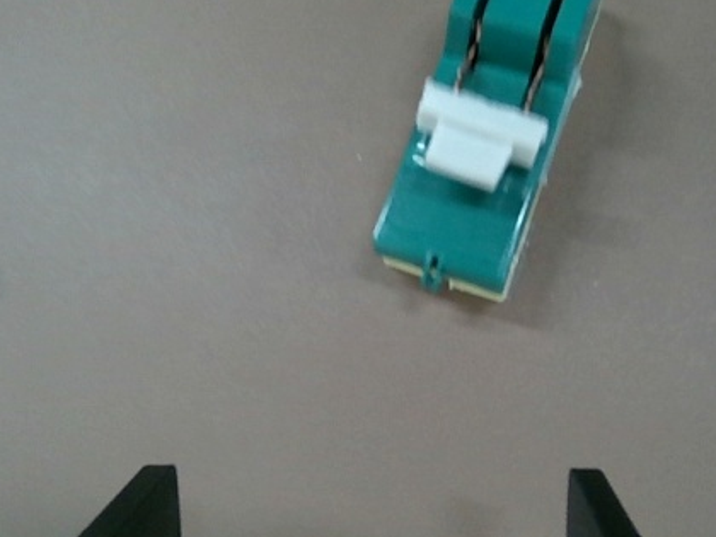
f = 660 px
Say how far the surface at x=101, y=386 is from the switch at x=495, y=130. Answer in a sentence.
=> Measured in 3D, the distance from the surface at x=101, y=386 to the switch at x=495, y=130 is 0.165 m.
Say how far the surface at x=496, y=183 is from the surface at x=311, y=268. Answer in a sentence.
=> Measured in 3D, the distance from the surface at x=496, y=183 to the surface at x=311, y=268 is 0.080 m.
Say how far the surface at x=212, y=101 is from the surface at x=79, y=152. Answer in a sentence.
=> Measured in 3D, the distance from the surface at x=212, y=101 to the surface at x=79, y=152 is 0.057 m.
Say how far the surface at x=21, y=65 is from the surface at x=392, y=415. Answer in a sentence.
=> Measured in 3D, the distance from the surface at x=21, y=65 to the surface at x=392, y=415 is 0.213 m.
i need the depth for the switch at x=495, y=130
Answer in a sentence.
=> The camera is separated from the switch at x=495, y=130 by 0.191 m.
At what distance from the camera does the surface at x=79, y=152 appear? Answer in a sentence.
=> The distance between the lens and the surface at x=79, y=152 is 0.271 m.
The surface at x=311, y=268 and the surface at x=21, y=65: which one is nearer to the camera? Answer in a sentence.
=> The surface at x=311, y=268 and the surface at x=21, y=65 differ in depth, and the closer of them is the surface at x=311, y=268.
